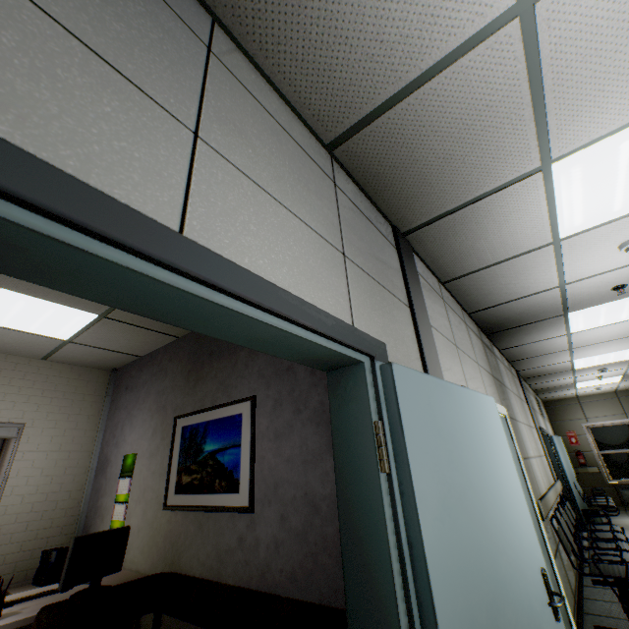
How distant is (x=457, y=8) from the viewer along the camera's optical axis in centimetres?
126

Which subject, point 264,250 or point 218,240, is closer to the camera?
point 218,240

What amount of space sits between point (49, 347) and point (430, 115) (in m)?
4.93

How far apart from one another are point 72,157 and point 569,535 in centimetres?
626

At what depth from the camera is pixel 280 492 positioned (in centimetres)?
234

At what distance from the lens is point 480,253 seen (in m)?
2.79

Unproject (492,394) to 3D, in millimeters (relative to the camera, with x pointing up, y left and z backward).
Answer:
(-923, -2055, -3623)

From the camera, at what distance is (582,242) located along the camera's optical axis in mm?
2740

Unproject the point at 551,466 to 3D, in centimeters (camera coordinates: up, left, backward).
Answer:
(-295, -460, -610)

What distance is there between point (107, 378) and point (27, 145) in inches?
214

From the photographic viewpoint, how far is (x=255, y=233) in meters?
1.03

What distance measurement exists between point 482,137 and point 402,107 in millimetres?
532

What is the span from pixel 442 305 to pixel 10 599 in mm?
4437

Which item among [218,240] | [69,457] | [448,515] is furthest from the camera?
[69,457]

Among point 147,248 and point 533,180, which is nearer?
point 147,248

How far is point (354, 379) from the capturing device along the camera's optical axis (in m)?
1.34

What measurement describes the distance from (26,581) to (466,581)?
516 centimetres

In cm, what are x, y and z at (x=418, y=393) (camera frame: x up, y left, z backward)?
(-35, -46, -140)

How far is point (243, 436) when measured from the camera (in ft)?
9.04

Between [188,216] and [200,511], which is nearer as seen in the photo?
[188,216]

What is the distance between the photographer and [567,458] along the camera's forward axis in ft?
28.0

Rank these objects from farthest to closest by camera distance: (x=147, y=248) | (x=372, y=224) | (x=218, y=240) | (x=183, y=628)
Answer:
(x=183, y=628)
(x=372, y=224)
(x=218, y=240)
(x=147, y=248)

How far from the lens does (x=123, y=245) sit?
0.63 meters
